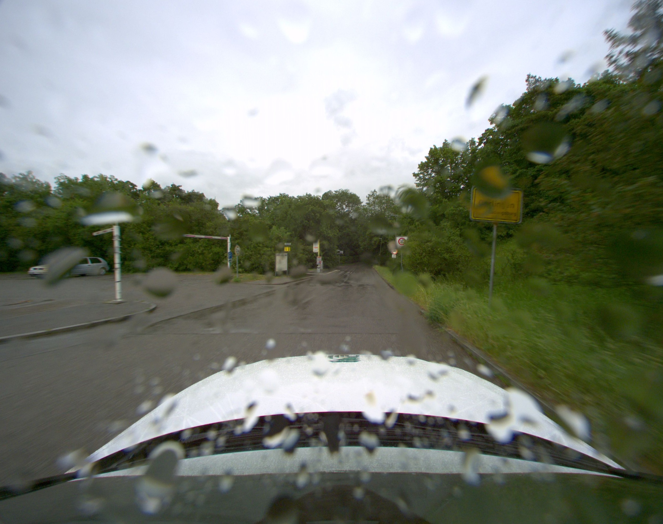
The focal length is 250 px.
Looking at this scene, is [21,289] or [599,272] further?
[21,289]

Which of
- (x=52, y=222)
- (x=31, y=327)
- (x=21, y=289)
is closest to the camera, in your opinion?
(x=31, y=327)

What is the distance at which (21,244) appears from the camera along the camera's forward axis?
2060 cm

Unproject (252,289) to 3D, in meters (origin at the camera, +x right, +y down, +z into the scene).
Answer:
(-4.19, 1.45, 12.43)

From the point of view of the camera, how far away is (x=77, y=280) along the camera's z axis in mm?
14538

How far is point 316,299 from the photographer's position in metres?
9.78

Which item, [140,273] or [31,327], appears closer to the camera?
[31,327]

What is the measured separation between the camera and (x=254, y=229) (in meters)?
23.6

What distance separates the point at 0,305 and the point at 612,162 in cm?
1490

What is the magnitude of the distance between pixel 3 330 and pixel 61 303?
3.92 metres

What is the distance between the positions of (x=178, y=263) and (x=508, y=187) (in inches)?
913

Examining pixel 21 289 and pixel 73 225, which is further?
pixel 73 225

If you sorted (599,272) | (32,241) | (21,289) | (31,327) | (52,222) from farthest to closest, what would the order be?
(32,241)
(52,222)
(21,289)
(31,327)
(599,272)

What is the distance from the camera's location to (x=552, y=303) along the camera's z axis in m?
6.67

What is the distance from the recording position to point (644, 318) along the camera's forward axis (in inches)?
194

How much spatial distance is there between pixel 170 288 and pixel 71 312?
5184 mm

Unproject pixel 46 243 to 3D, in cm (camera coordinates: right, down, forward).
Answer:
(-2337, -139, 2003)

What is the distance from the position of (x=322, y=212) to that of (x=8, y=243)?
3775 cm

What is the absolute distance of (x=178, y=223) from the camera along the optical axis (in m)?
21.8

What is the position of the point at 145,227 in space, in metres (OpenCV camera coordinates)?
(-15.94, -2.77, 20.76)

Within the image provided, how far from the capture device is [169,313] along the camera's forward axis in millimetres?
7101

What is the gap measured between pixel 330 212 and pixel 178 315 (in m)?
40.3

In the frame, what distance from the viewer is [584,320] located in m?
5.54
